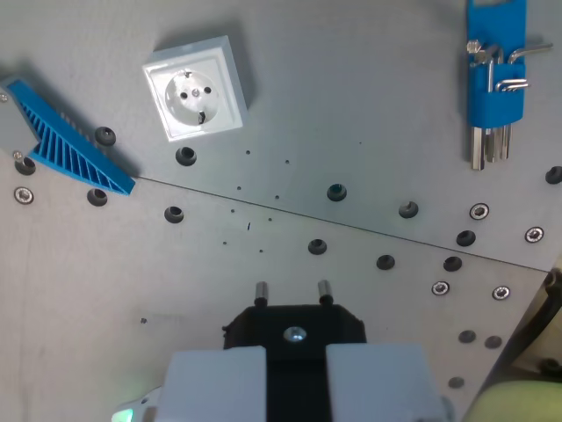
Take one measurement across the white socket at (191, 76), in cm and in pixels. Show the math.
True size ≈ 6.8 cm
Endpoints: (184, 45), (205, 133)
Size in pixels = √((205 − 184)² + (133 − 45)²) = 90 px
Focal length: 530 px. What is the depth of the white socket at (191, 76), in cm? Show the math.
Distance = focal length × true size ÷ size in pixels = 530 × 6.8 ÷ 90 = 40.0 cm
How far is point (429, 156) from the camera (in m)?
0.475
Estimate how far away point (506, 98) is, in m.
0.436
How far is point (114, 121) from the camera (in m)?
0.459
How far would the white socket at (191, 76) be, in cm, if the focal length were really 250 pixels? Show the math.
Distance = focal length × true size ÷ size in pixels = 250 × 6.8 ÷ 90 = 18.9 cm
